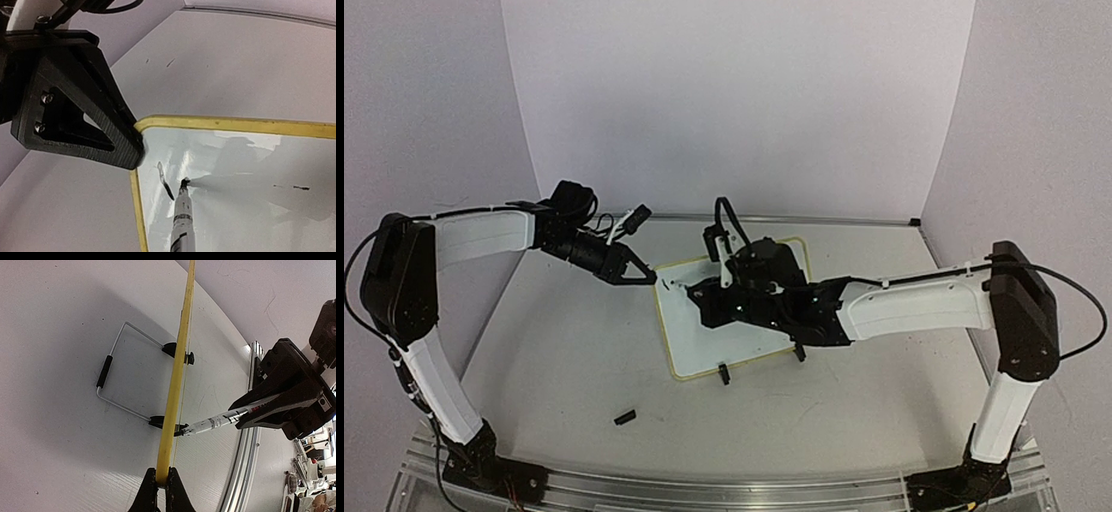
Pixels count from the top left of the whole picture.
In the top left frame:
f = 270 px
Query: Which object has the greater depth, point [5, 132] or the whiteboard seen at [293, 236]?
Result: Point [5, 132]
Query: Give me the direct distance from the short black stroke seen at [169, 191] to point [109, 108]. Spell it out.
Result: Six centimetres
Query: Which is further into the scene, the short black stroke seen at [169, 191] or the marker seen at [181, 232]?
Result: The short black stroke
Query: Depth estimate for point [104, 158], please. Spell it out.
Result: Sixteen centimetres
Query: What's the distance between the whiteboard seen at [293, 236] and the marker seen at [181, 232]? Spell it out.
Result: Six centimetres
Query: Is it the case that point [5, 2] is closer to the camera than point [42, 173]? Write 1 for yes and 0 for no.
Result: 1
